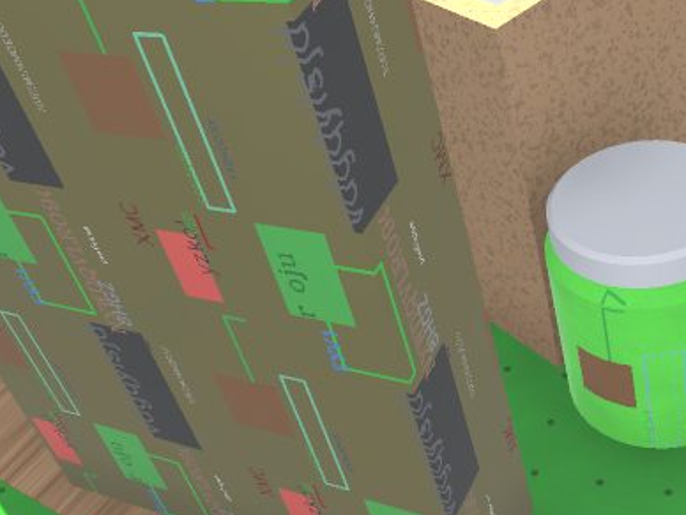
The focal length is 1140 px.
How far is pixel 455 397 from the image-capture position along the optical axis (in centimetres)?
35.9

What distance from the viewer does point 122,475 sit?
47.7cm

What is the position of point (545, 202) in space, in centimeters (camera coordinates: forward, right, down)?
(43.8, 7.8, -2.1)

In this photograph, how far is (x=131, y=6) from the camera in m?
0.277

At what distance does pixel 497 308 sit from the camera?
509mm

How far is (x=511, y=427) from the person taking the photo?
1.332 feet

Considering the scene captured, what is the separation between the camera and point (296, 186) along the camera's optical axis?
0.963ft

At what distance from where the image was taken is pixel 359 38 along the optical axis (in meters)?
0.279

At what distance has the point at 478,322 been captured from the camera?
367mm

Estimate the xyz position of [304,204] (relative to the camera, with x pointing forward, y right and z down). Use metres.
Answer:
(0.297, -0.010, -0.014)

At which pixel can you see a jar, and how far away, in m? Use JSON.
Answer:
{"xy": [655, 292], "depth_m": 0.390}

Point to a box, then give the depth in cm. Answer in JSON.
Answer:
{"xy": [142, 115], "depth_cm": 30.4}
